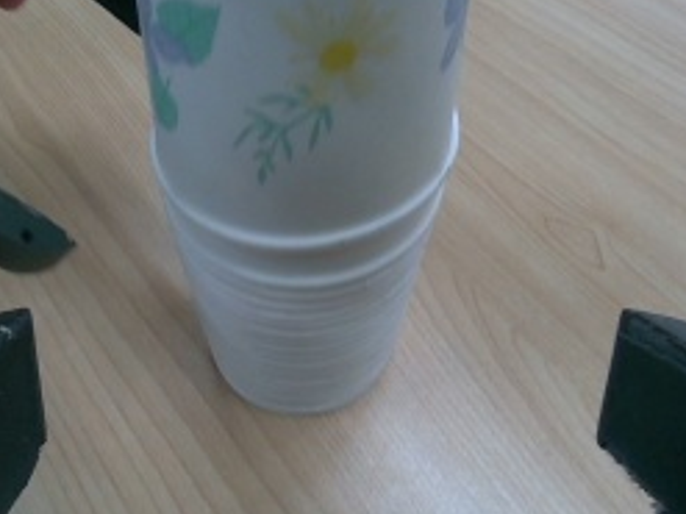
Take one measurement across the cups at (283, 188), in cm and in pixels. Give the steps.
Real size ≈ 6.3 cm
Edge pixels: (162, 188), (442, 188)
Size in pixels = 442 - 162 = 280 px
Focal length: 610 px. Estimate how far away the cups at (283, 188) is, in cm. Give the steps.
Distance from the camera = focal length * real size / size in pixels = 610 * 6.3 / 280 = 13.7 cm
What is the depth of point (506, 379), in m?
0.22
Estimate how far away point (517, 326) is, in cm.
23.4
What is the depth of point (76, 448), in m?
0.22
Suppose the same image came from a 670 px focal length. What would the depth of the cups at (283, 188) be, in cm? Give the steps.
Distance from the camera = focal length * real size / size in pixels = 670 * 6.3 / 280 = 15.1 cm
